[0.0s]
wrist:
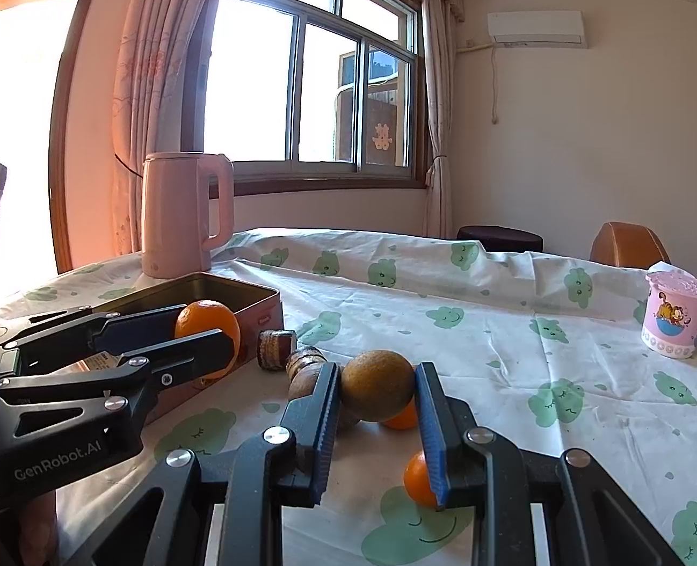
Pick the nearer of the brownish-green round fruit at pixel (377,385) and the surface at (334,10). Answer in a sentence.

Of the surface at (334,10) and the brownish-green round fruit at pixel (377,385), the one nearer the lens is the brownish-green round fruit at pixel (377,385).

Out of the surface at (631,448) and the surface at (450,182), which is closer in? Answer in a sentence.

Of the surface at (631,448) and the surface at (450,182), nearest the camera position is the surface at (631,448).

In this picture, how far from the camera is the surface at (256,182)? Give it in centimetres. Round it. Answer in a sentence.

The range from the camera to the surface at (256,182) is 138 centimeters.

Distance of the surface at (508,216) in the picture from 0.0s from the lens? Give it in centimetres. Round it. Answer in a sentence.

Measured from the camera, the surface at (508,216) in the picture from 0.0s is 227 centimeters away.

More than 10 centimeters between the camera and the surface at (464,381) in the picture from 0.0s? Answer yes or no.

Yes

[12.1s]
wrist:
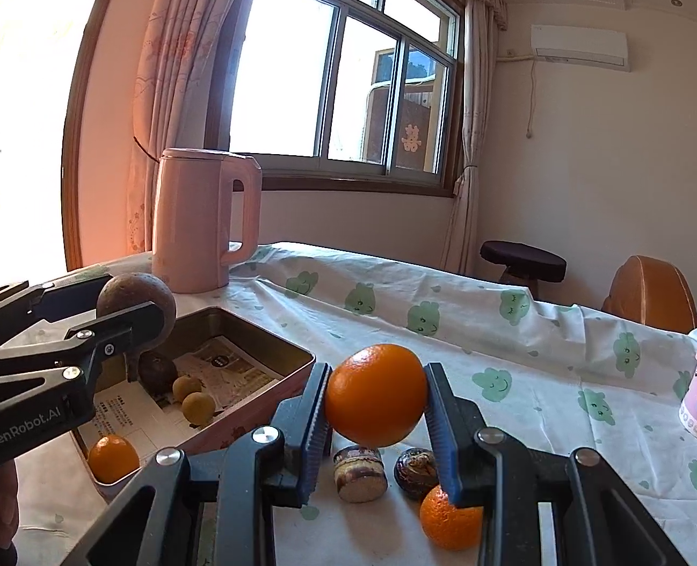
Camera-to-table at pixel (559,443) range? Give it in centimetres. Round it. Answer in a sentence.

The distance between the lens and the table at pixel (559,443) is 22 centimeters.

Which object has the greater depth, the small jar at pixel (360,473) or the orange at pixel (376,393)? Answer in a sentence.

Between the orange at pixel (376,393) and the small jar at pixel (360,473), the one that lies farther from the camera is the small jar.

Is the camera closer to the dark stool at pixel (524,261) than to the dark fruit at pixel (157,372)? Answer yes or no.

No

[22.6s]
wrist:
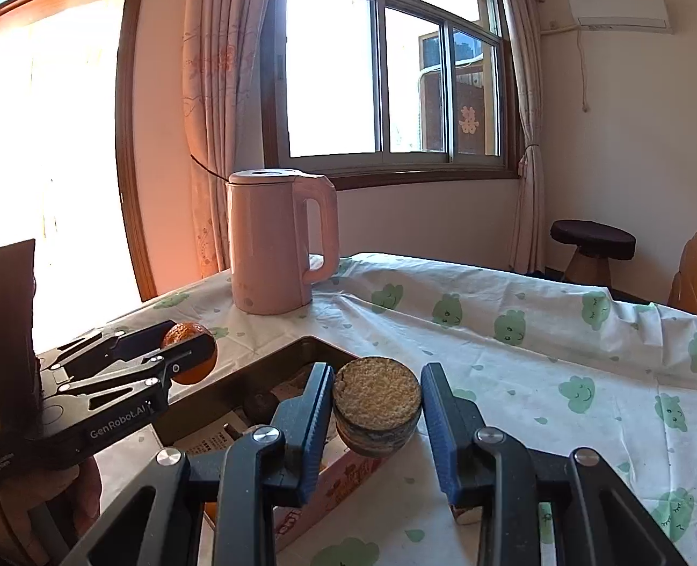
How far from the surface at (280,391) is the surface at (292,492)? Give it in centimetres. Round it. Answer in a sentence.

The surface at (292,492) and the surface at (280,391) are 28 centimeters apart.

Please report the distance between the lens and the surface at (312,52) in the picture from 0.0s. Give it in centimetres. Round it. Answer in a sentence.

Measured from the camera, the surface at (312,52) in the picture from 0.0s is 150 centimeters away.

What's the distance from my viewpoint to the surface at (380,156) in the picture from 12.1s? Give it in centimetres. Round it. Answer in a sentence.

The surface at (380,156) in the picture from 12.1s is at a depth of 186 centimeters.

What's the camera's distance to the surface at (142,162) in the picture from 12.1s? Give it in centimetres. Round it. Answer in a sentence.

The camera is separated from the surface at (142,162) in the picture from 12.1s by 85 centimeters.

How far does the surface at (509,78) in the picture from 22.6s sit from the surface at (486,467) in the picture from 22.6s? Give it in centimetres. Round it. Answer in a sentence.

The surface at (486,467) in the picture from 22.6s and the surface at (509,78) in the picture from 22.6s sit about 250 centimeters from each other.

